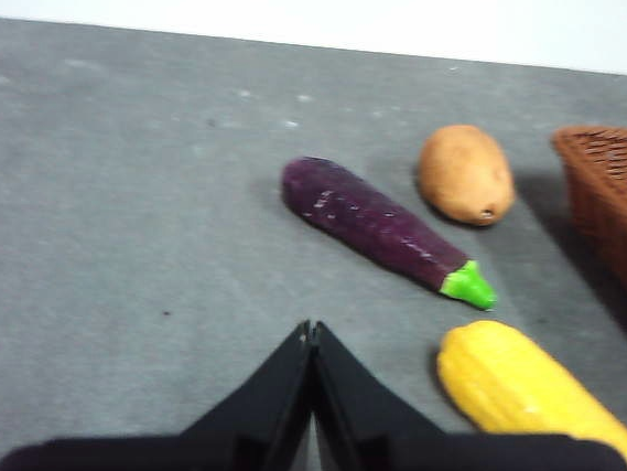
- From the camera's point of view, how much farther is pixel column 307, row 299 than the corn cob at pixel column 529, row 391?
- Pixel column 307, row 299 is farther by 8.5cm.
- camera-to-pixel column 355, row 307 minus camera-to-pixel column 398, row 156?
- Roughly -17.1cm.
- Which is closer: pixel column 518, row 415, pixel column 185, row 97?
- That's pixel column 518, row 415.
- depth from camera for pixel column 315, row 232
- The depth is 35.2cm.
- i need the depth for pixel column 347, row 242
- Its depth is about 33.6cm.
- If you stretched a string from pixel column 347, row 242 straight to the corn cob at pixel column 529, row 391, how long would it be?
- That's roughly 15.4cm.
